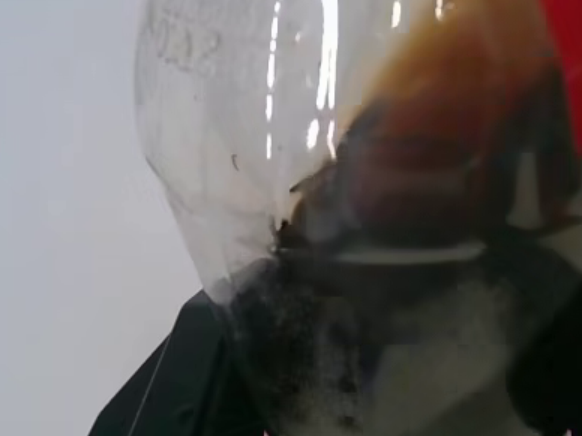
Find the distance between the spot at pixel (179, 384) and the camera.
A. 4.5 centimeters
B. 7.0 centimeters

B.

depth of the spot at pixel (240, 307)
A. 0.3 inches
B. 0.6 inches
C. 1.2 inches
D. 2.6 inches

D.

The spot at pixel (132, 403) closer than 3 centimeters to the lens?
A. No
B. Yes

A.

